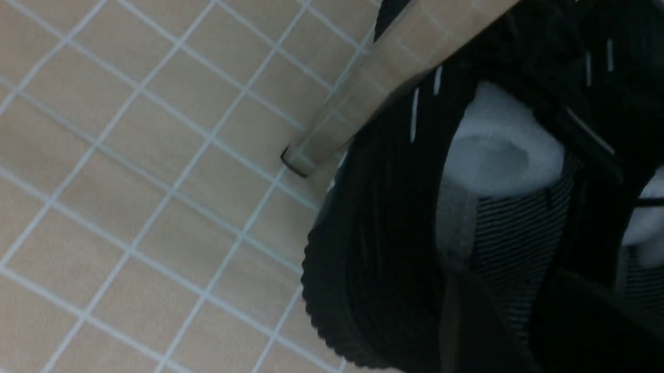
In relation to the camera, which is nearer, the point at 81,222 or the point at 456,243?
the point at 81,222

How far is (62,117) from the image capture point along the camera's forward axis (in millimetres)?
264

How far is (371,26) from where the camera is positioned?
349 millimetres

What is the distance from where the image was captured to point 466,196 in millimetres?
316

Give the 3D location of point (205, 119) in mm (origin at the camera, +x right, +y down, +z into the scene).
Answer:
(-80, -46, 293)

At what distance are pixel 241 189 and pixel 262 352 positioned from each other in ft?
0.325

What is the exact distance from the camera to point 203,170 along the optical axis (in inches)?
11.27

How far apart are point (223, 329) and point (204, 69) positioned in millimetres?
161

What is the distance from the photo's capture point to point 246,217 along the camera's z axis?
0.290m

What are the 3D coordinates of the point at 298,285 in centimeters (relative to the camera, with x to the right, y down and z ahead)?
(-2.3, 5.8, 29.4)

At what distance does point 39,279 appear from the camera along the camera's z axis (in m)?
0.246

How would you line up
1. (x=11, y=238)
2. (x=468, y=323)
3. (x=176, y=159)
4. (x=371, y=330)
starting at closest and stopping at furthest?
(x=468, y=323) → (x=371, y=330) → (x=11, y=238) → (x=176, y=159)

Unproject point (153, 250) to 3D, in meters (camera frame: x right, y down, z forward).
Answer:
(-0.103, 0.033, 0.268)

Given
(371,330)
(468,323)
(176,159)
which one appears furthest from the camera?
(176,159)

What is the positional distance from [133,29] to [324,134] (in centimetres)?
13.9

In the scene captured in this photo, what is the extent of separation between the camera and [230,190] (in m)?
0.290

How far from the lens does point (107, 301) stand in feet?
0.837

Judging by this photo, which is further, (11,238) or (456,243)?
(456,243)

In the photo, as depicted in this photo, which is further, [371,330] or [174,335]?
[174,335]

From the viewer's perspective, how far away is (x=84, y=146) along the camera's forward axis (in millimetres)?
265

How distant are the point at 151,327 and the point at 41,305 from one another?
5.6cm

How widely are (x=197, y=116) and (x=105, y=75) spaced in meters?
0.056
